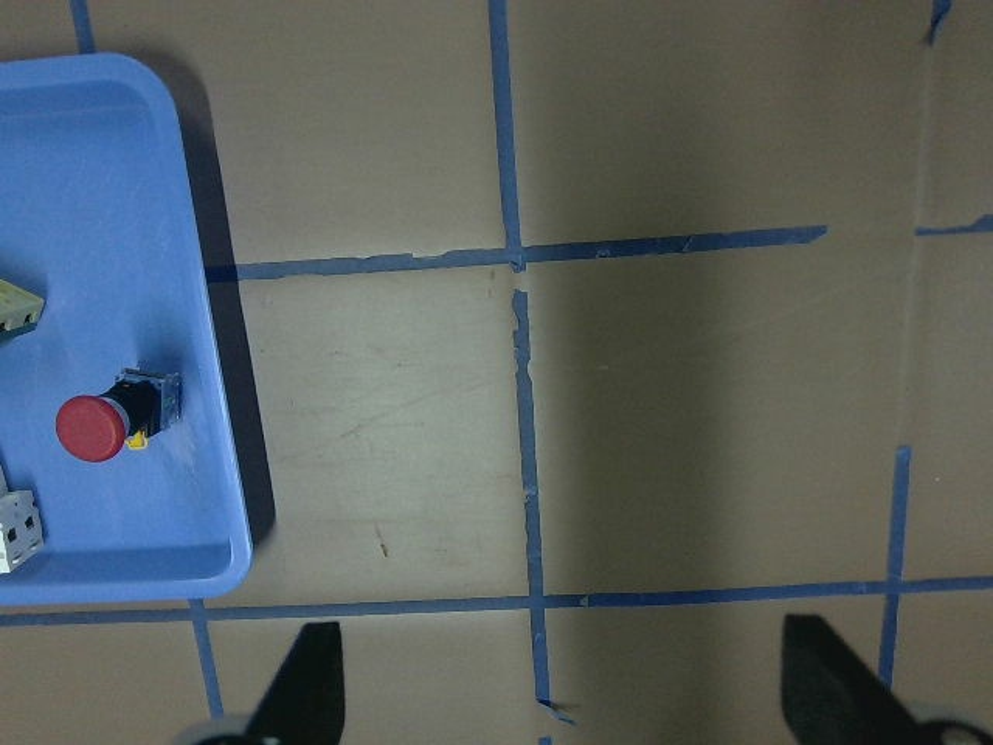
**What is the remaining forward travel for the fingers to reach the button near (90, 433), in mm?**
232 millimeters

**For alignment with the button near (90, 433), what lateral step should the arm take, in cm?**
left: 23.8 centimeters

